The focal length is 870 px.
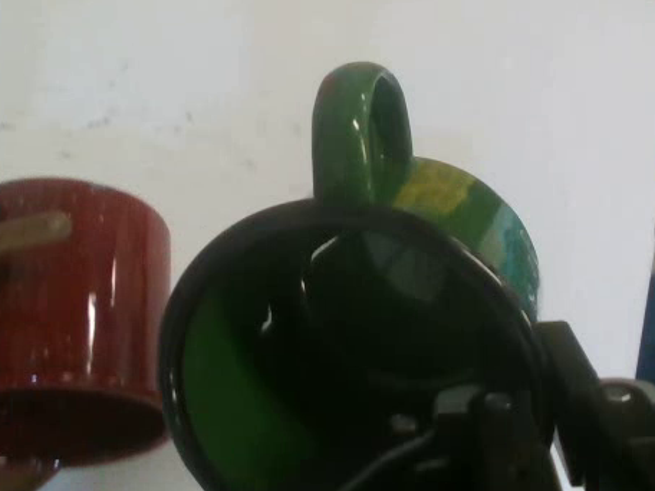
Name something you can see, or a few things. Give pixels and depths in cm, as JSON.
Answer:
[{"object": "red mug", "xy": [45, 316], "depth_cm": 30.9}]

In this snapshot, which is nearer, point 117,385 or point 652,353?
point 117,385

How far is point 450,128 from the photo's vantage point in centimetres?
54.3

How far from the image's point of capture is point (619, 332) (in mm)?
495

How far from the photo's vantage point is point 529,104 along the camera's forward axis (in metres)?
0.563

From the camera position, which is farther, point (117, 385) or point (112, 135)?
point (112, 135)

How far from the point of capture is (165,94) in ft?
1.710

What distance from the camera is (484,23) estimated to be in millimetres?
591

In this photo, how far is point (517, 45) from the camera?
586 mm

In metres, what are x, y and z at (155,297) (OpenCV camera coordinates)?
(-0.069, 0.021, 0.353)

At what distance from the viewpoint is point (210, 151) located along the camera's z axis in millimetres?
507

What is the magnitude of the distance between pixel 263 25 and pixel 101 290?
0.282 m

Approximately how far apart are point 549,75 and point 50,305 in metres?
0.387

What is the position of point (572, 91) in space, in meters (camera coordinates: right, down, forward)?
(0.164, -0.104, 0.575)

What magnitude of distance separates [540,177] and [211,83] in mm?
211

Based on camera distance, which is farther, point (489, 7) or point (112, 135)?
point (489, 7)

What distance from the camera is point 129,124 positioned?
19.99 inches

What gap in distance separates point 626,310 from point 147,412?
285 millimetres
